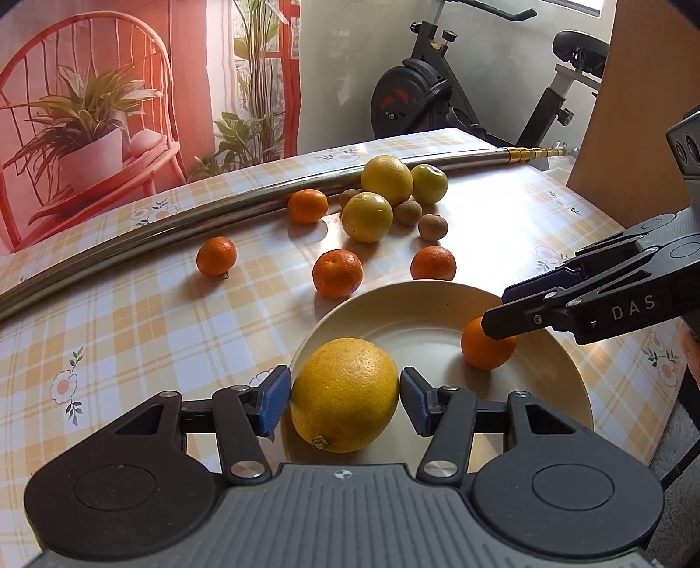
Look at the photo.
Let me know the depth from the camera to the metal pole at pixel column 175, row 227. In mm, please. 280 millimeters
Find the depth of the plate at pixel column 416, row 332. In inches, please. 9 inches
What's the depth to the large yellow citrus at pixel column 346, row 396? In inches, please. 5 inches
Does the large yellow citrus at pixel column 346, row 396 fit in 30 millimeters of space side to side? no
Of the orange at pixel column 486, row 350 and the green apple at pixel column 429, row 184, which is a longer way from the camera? the green apple
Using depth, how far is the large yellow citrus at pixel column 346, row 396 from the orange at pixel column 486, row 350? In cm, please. 11 centimeters
